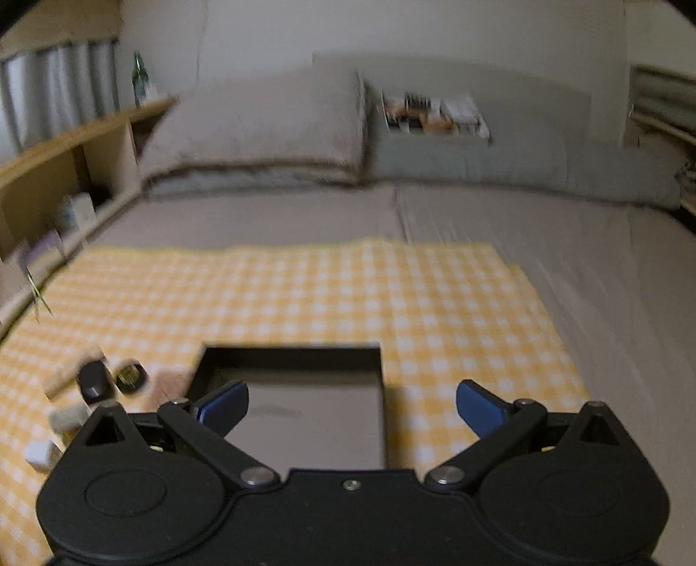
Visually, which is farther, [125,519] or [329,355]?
[329,355]

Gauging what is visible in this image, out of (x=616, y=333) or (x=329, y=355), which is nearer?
(x=329, y=355)

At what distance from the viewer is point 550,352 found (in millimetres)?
395

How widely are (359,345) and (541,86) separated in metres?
1.311

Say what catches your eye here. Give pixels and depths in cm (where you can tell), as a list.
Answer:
- round tin (130, 376): 35.2 cm
- black case (93, 383): 31.6 cm
- white cube (39, 453)
- black box (296, 400): 35.4 cm

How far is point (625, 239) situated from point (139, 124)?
5.335ft

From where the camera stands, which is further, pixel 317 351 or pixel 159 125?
pixel 159 125

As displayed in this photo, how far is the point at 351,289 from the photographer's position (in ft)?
1.676

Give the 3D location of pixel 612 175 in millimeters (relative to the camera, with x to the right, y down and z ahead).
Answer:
(897, -443, 804)

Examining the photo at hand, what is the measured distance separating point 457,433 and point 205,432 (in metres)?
0.304

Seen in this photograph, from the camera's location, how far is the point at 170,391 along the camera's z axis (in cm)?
33.9

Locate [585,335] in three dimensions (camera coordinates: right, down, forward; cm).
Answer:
(35.8, 5.3, 41.1)

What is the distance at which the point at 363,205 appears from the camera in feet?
2.558

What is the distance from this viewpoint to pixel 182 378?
35.6cm

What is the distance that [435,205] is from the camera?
30.76 inches

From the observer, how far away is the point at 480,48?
2.848 ft

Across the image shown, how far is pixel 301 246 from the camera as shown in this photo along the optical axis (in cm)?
62.8

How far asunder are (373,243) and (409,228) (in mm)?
124
